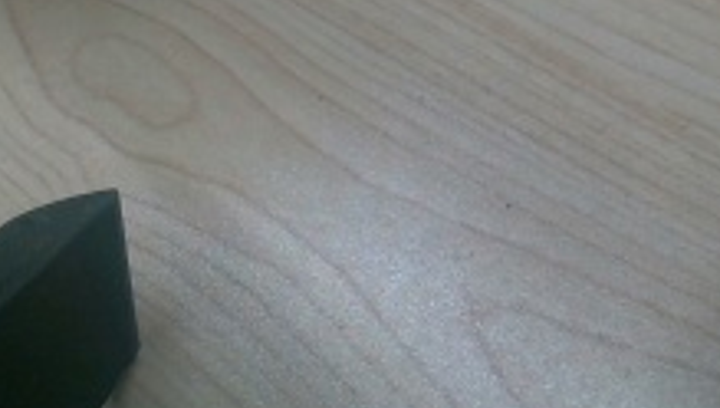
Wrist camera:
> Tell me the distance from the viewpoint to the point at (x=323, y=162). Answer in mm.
The camera is 98 mm from the point at (x=323, y=162).
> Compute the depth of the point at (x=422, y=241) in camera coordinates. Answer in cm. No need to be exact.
It's about 9 cm away.
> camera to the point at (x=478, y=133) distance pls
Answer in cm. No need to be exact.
I'd say 10 cm.
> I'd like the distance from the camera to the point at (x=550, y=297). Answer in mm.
Close to 87 mm.
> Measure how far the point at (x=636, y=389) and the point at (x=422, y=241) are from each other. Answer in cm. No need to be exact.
Close to 3 cm.
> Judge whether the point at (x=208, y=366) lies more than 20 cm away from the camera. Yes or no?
No.
